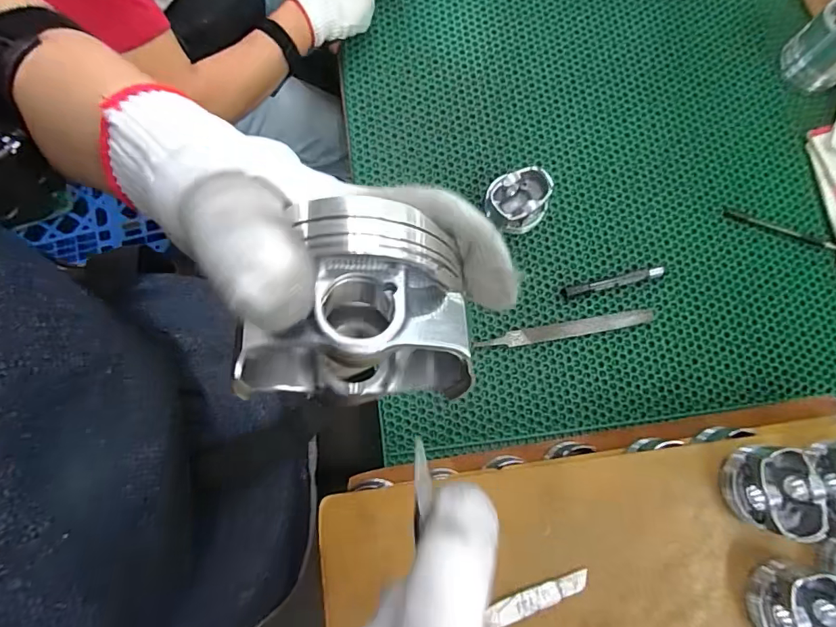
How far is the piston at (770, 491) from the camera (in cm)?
45.0
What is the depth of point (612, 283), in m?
0.606
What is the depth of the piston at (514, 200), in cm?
62.1
